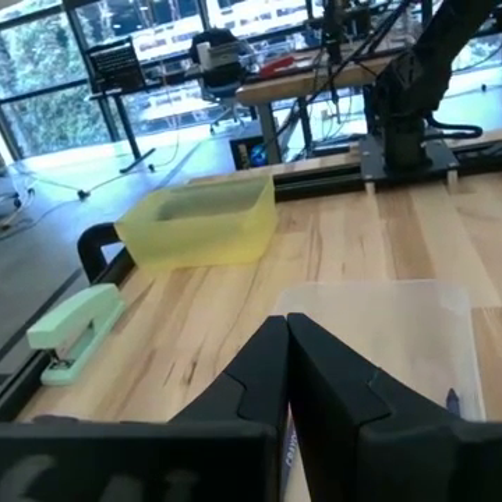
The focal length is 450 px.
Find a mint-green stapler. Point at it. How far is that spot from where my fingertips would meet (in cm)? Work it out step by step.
Where the fingertips would meet: pixel (283, 334), depth ≈ 11.0 cm
Mint-green stapler: pixel (71, 329), depth ≈ 41.6 cm
Ahead = object depth − fingertip depth = 41.6 − 11.0 = 30.6 cm
Right of the fingertips ≈ -16.7 cm
Down from the fingertips ≈ 5.0 cm
Distance = √(ahead² + right² + down²) = √(30.6² + (-16.7)² + 5.0²) = 35.2 cm
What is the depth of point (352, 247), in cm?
50.6
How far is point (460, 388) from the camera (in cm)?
30.2
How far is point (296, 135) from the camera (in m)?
3.091
